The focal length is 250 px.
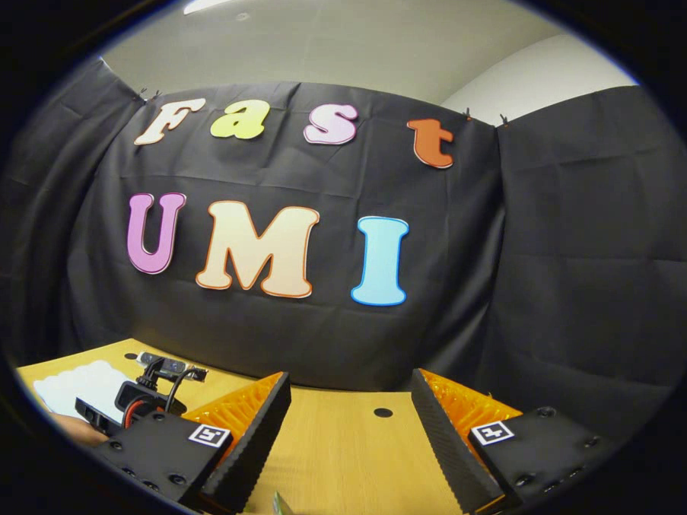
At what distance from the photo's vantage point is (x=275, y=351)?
67.2 centimetres

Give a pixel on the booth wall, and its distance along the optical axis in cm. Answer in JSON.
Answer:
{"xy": [551, 252], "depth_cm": 57.0}

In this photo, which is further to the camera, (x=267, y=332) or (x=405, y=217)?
(x=405, y=217)

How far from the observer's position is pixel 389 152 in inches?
30.99

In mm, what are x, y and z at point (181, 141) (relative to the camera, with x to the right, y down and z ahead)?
(-643, -526, 688)

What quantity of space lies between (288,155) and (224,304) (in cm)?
59.0

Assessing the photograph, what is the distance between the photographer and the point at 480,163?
32.27 inches

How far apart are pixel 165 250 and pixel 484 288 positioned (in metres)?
1.117

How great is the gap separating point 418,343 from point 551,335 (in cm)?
45.9

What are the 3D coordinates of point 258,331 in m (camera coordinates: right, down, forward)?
(-0.259, 0.250, 0.670)

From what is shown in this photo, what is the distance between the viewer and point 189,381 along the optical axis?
546 mm

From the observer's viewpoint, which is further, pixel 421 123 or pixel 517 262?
pixel 421 123

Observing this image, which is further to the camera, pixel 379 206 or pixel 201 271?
pixel 379 206

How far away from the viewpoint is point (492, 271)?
786 mm

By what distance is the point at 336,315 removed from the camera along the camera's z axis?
70.0cm

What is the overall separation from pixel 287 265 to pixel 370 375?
1.570ft

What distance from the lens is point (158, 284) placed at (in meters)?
0.630

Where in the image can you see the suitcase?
(83, 385)

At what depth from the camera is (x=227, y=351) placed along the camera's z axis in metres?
0.660
